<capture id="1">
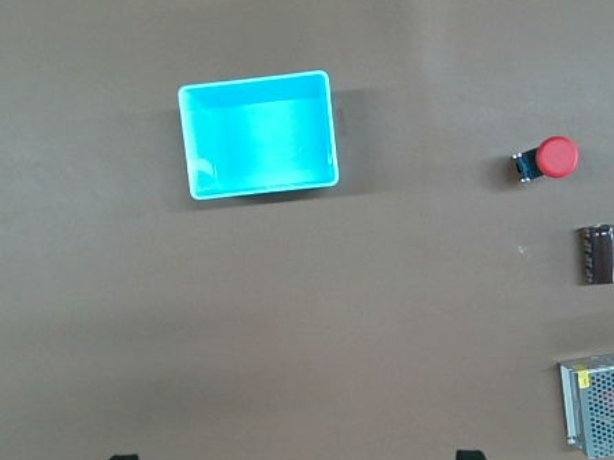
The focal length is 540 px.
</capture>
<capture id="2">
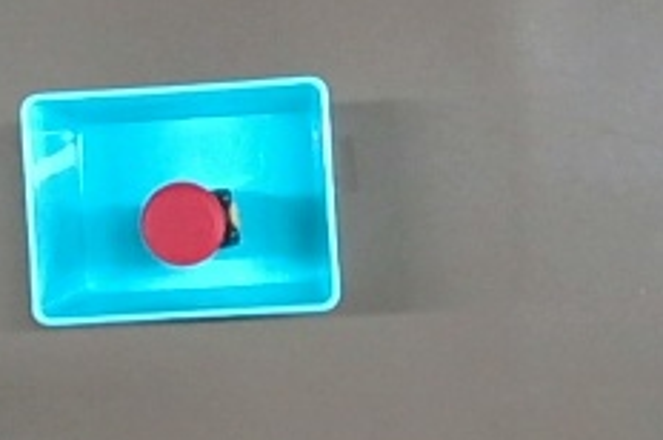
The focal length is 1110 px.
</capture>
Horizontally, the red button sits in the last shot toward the left.
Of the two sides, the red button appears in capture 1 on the right.
